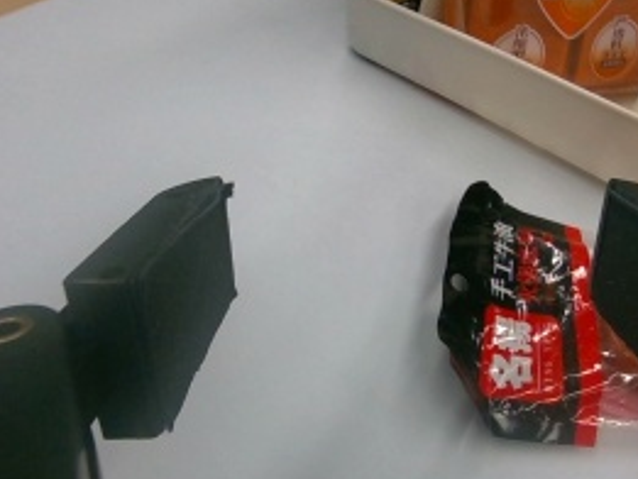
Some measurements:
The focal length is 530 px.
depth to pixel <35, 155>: 0.283 m
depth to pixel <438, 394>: 0.206 m
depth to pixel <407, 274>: 0.242 m
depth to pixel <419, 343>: 0.221 m
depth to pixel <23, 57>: 0.334 m
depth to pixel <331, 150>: 0.292 m
